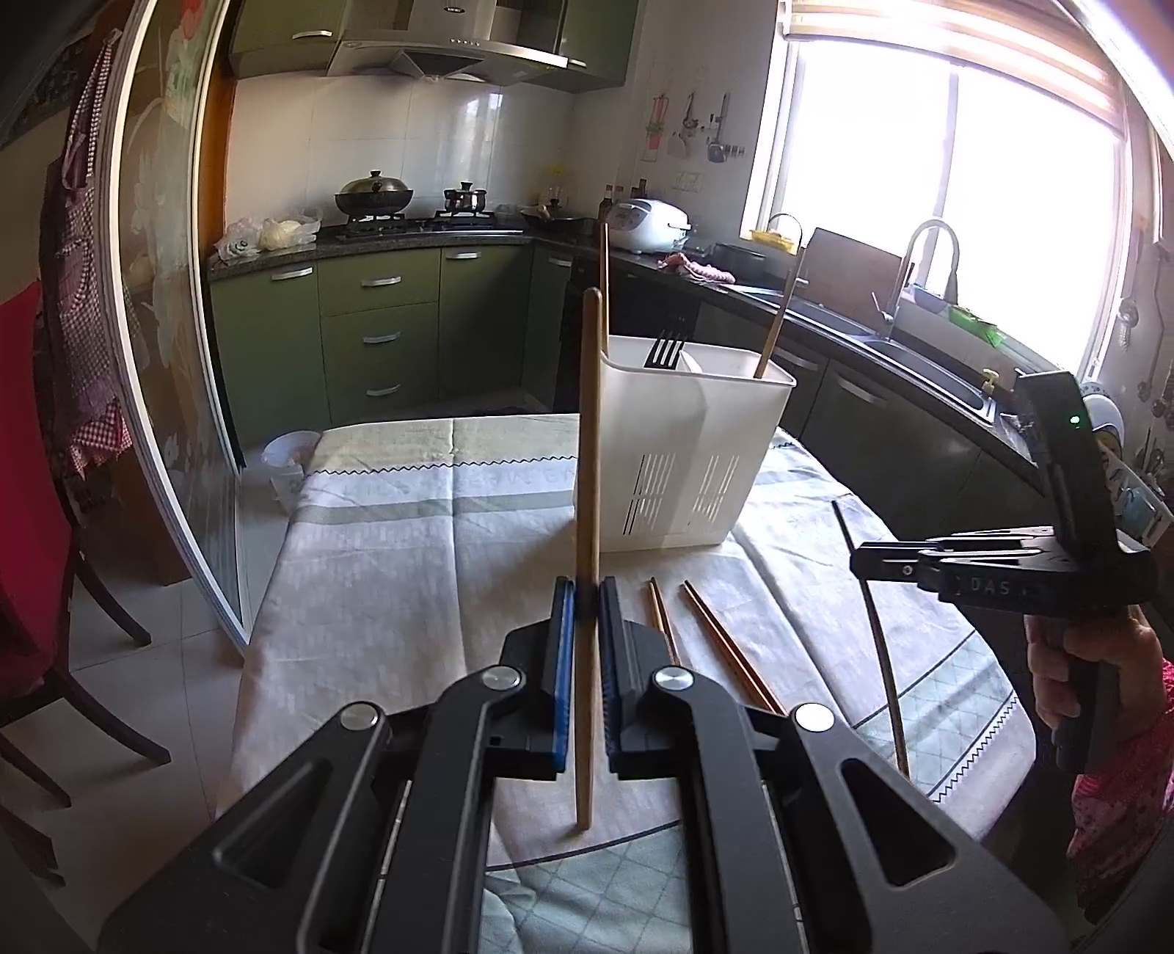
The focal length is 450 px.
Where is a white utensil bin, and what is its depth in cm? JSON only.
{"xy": [687, 435], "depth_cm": 29.6}
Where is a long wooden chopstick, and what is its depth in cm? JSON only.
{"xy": [756, 687], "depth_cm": 26.0}
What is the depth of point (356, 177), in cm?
146.3
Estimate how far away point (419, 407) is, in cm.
178.8
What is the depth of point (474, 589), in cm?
30.6
